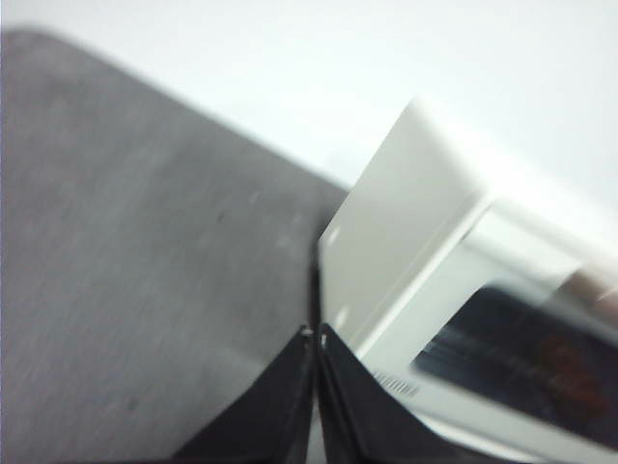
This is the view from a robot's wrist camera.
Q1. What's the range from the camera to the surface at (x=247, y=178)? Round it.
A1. about 60 cm

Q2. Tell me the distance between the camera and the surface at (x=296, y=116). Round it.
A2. about 71 cm

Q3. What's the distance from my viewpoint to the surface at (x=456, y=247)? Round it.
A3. about 26 cm

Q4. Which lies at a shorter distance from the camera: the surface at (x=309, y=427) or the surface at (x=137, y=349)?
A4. the surface at (x=309, y=427)

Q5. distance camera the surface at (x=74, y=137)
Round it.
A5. about 47 cm

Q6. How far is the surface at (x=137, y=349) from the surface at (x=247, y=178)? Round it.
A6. about 34 cm

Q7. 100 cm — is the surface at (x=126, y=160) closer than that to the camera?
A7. yes

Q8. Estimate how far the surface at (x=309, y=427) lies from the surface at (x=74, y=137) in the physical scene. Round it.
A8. about 47 cm

